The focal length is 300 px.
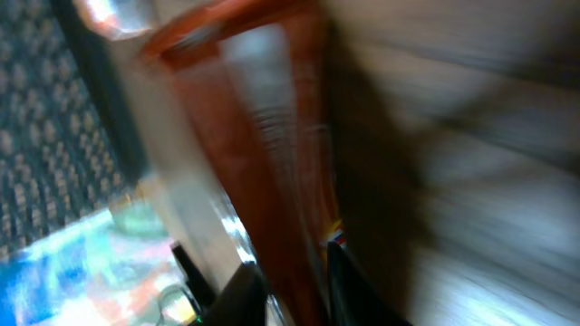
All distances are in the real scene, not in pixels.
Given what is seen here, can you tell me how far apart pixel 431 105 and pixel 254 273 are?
60 mm

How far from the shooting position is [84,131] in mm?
414

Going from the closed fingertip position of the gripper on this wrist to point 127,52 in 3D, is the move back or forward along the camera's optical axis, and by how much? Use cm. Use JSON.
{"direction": "forward", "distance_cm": 21.7}

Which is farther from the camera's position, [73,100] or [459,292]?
[73,100]

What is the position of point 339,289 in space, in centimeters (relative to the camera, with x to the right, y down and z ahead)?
(1.2, 3.0, 7.0)

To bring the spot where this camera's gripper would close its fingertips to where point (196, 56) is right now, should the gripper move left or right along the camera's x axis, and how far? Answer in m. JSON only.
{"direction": "left", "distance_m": 0.026}

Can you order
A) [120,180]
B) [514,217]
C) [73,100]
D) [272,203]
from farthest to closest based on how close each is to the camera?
[120,180] → [73,100] → [272,203] → [514,217]

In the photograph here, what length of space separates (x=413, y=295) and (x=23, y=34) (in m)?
0.469

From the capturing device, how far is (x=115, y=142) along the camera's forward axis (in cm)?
45.0

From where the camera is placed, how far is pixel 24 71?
0.351 meters

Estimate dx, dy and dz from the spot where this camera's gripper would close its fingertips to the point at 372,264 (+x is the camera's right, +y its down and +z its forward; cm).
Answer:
(3.2, 0.4, 1.5)

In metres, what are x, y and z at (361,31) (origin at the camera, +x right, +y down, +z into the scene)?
(0.019, -0.033, 0.075)

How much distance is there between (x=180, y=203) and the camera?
39.1 cm

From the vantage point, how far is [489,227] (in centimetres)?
6.8

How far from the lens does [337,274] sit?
0.243 ft

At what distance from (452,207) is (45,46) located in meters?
0.468

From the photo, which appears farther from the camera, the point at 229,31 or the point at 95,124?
the point at 95,124

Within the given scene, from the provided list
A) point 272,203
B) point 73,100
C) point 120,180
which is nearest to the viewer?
point 272,203

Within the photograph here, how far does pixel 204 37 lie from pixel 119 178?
464 millimetres

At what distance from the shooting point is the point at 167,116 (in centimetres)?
28.4

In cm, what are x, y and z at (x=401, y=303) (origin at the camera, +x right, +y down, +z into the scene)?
(4.1, 5.2, 10.6)

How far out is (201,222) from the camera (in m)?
0.339

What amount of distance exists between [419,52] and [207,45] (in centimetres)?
5.6

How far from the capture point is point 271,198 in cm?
8.3

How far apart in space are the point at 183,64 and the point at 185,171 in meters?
0.242

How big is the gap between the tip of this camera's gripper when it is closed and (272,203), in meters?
0.026

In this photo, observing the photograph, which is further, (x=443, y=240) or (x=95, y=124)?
(x=95, y=124)
